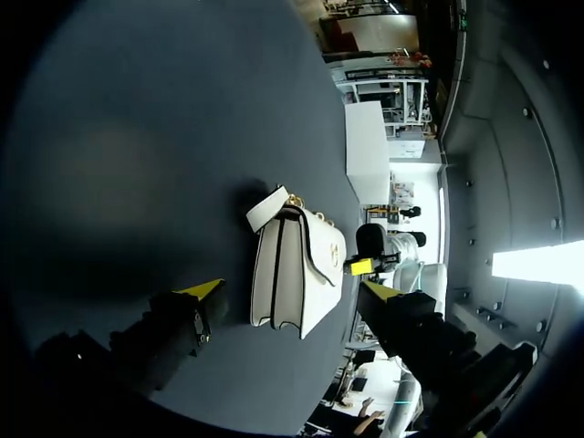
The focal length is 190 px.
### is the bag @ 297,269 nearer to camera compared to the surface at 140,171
no

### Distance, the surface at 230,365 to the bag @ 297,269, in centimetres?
13.9

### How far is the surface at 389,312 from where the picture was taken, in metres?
0.070

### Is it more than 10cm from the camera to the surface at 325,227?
yes

